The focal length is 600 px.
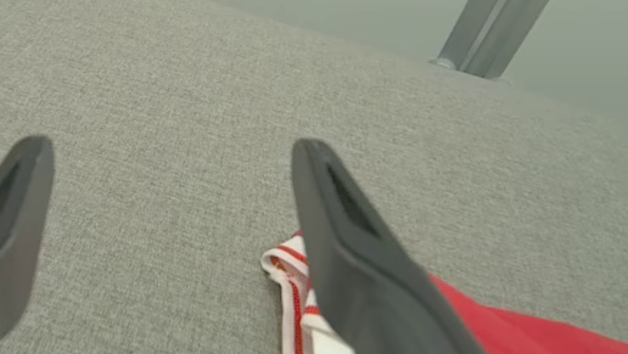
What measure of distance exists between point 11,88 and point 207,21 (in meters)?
0.163

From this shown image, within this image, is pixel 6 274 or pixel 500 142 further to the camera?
pixel 500 142

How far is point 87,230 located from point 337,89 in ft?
0.632

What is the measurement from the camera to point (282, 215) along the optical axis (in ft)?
0.885

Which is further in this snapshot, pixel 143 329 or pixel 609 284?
pixel 609 284

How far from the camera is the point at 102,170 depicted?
252 mm

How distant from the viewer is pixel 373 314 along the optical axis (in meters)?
0.082

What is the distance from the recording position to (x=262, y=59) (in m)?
0.373

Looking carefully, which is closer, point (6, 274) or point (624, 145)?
point (6, 274)

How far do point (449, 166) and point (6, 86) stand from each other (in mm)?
236

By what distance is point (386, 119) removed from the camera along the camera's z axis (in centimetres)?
35.9

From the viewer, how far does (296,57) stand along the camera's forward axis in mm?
393

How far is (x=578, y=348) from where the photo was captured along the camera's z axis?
26.3cm

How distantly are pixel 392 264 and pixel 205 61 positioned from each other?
28.4cm

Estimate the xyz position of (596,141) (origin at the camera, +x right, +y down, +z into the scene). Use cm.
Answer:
(17.4, -2.4, 42.8)

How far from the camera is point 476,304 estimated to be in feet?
0.883

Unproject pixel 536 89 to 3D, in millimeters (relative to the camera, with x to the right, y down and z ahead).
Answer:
(261, -109, 798)

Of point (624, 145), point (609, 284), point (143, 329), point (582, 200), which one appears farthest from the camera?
point (624, 145)

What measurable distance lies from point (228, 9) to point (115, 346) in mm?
302

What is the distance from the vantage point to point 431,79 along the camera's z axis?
1.417 feet

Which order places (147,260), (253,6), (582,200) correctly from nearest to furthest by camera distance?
(147,260) < (582,200) < (253,6)

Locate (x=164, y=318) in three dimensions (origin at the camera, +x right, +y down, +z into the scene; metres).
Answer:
(-0.053, 0.051, 0.213)

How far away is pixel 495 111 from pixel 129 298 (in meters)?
0.289
